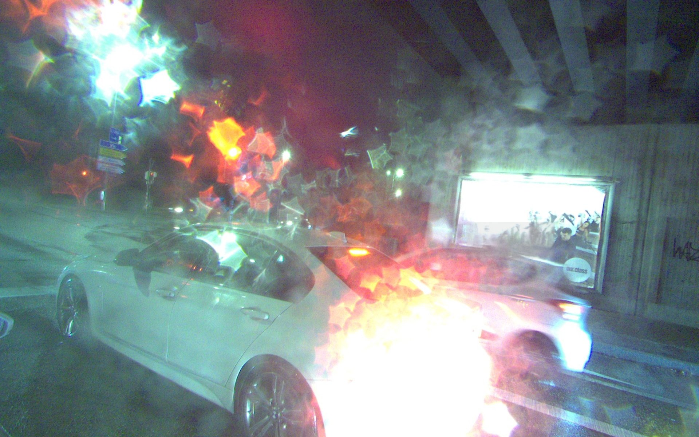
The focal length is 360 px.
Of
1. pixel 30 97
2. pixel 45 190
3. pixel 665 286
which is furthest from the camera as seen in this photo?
pixel 30 97

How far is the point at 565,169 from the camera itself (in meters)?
9.61

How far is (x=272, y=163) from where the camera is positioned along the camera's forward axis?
62586 mm

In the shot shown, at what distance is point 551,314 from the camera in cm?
425

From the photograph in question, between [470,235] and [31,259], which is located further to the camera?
[470,235]

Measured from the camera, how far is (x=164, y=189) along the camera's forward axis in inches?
2066

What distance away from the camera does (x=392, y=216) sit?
16452mm

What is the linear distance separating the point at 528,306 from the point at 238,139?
2483 inches

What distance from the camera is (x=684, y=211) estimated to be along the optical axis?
8.39m

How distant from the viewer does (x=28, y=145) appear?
163 feet

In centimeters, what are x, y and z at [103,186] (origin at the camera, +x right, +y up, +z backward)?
(-3136, 504, -4544)

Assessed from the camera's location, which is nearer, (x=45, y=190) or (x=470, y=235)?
(x=470, y=235)

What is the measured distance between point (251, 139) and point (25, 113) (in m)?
32.7

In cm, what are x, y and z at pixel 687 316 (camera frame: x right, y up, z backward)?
(776, -195, -829)

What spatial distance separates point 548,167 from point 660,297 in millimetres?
3935

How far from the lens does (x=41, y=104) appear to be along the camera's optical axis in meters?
54.6

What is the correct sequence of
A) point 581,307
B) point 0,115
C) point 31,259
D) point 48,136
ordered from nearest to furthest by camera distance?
point 581,307 → point 31,259 → point 48,136 → point 0,115

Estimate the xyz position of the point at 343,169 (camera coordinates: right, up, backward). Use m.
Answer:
(-0.62, 4.61, -29.31)

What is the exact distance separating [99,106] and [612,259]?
2864 centimetres

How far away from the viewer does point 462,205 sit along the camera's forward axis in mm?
10743

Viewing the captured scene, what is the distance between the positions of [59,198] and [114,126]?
22634 millimetres

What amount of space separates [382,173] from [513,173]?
1123 inches

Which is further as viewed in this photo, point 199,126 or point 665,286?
point 199,126
